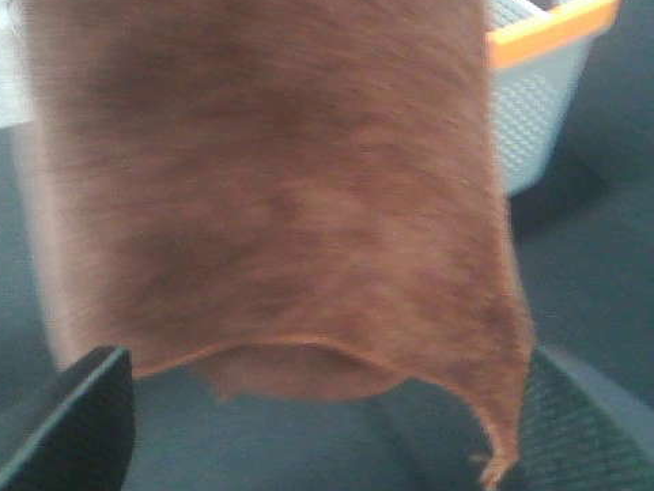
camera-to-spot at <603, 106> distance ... 60.9 centimeters
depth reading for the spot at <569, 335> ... 45.9 centimeters
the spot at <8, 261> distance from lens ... 49.7 centimeters
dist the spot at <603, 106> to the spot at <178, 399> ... 44.2 centimeters
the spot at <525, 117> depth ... 44.5 centimeters
